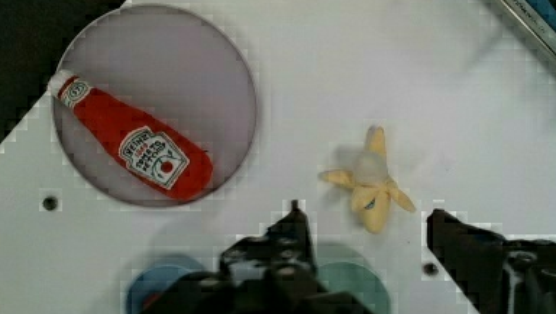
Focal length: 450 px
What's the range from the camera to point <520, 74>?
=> Point <520, 74> sits 55 centimetres from the camera.
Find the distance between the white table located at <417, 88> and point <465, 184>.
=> distance from the white table located at <417, 88> to point <465, 184> is roughly 13 centimetres
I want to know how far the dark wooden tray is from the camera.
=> I can't spot any dark wooden tray.
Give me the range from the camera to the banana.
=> In camera coordinates, the banana has a depth of 54 centimetres.
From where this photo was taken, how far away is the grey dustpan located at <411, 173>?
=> I don't see the grey dustpan anywhere in the frame.
